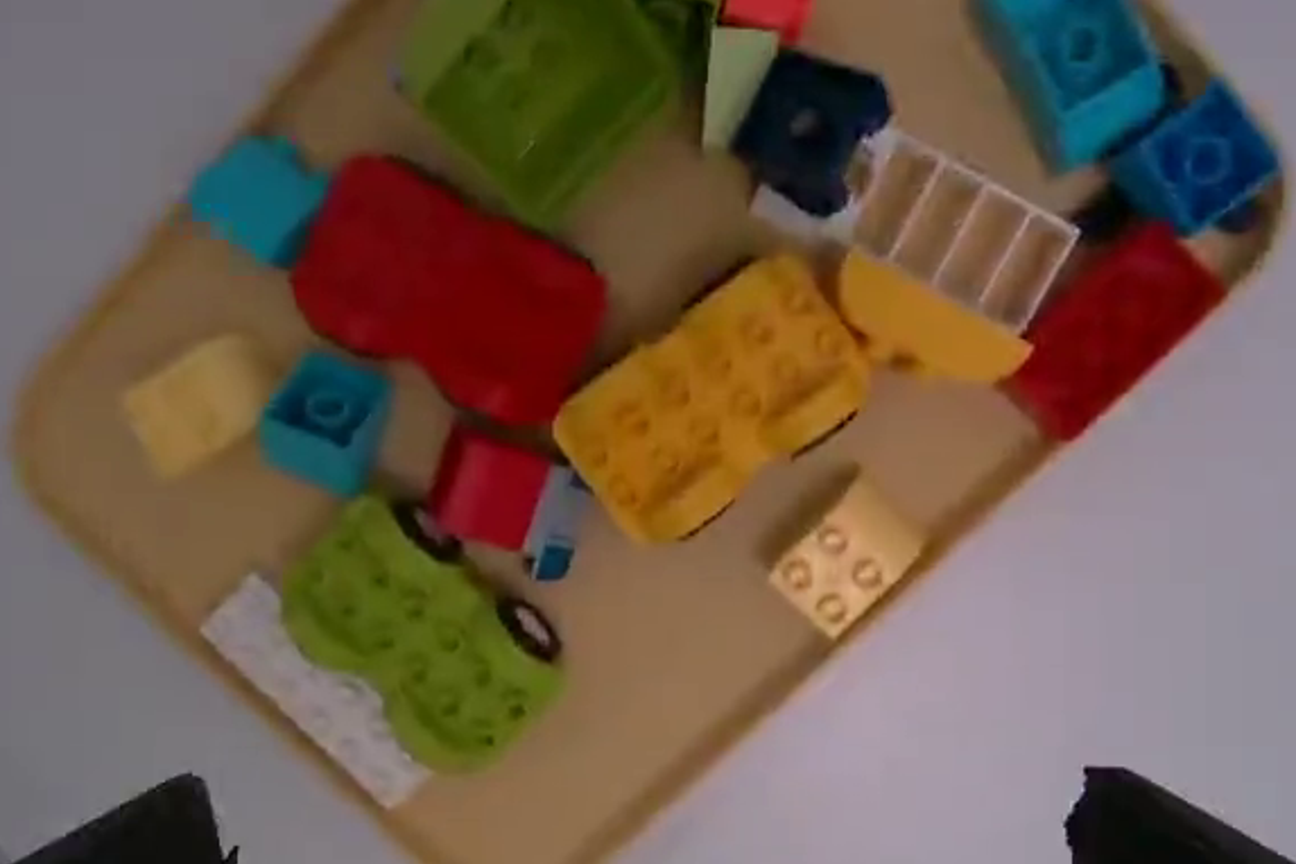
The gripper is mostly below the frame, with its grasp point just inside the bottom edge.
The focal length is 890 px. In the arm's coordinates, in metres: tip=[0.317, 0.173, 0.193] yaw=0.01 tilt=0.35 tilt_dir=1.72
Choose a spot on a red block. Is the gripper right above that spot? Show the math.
Red block: pixel (1118, 326)
Going straight down, the gripper lands at: (678, 547)
Gap right in the image ≈ 0.138 m
Gap up in the image ≈ 0.069 m
Image right, in the arm's axes = (cos(yaw), sin(yaw)) = (cos(0.01), sin(0.01)) = (1.000, 0.010)
Image up, in the arm's axes = (-sin(yaw), cos(yaw)) = (-0.010, 1.000)
Move = gap right · image right + gap up · image up = 0.138 · (1.000, 0.010) + 0.069 · (-0.010, 1.000) = (0.137, 0.070) m
Goal = tip + move = (0.317, 0.173) + (0.137, 0.070) = (0.454, 0.243) m
Length of the move = √(0.137² + 0.070²) = 0.154 m
Lined up (within 0.02 m)? 0.154 ≥ 0.02, so no
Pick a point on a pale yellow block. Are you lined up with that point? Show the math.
Pale yellow block: pixel (847, 557)
Going straight down, the gripper lands at: (678, 547)
Gap right in the image ≈ 0.055 m
Gap up in the image ≈ -0.006 m
Image right, in the arm's axes = (cos(yaw), sin(yaw)) = (cos(0.01), sin(0.01)) = (1.000, 0.010)
Image up, in the arm's axes = (-sin(yaw), cos(yaw)) = (-0.010, 1.000)
Move = gap right · image right + gap up · image up = 0.055 · (1.000, 0.010) + (-0.006) · (-0.010, 1.000) = (0.055, -0.005) m
Goal = tip + move = (0.317, 0.173) + (0.055, -0.005) = (0.372, 0.168) m
Length of the move = √(0.055² + (-0.005)²) = 0.055 m
Lined up (within 0.02 m)? 0.055 ≥ 0.02, so no
